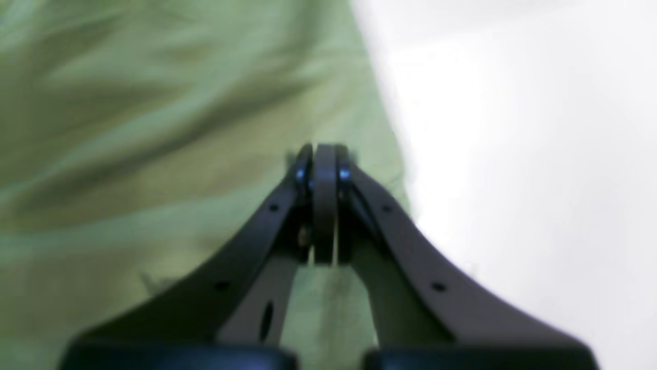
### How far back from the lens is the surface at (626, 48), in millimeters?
About 152 millimeters.

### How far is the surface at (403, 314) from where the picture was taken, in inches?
It's roughly 2.5 inches from the lens.

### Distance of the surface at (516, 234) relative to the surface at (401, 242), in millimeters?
The distance is about 133 millimeters.

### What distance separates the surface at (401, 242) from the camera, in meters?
Looks like 0.069 meters.

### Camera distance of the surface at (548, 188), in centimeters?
Approximately 16.2 centimeters.

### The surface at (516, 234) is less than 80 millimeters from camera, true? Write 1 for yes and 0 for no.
0

